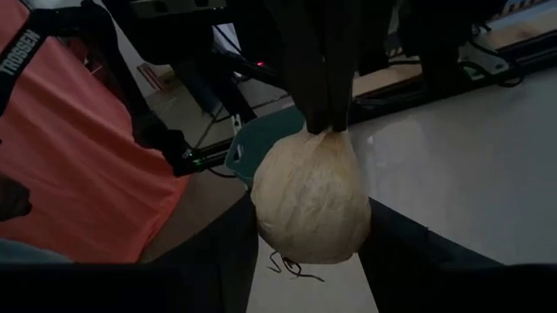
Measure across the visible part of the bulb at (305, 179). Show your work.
Physical size ≈ 4.6 cm
Endpoints: (295, 134), (326, 263)
Size in pixels = √((326 − 295)² + (263 − 134)²) = 133 px
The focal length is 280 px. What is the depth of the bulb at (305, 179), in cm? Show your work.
Distance = focal length × physical size / size in pixels = 280 × 4.6 / 133 = 9.7 cm
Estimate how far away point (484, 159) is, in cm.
34.8
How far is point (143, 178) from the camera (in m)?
2.226
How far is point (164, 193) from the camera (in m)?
2.361
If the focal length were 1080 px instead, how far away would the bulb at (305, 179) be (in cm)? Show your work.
Distance = focal length × physical size / size in pixels = 1080 × 4.6 / 133 = 37.4 cm
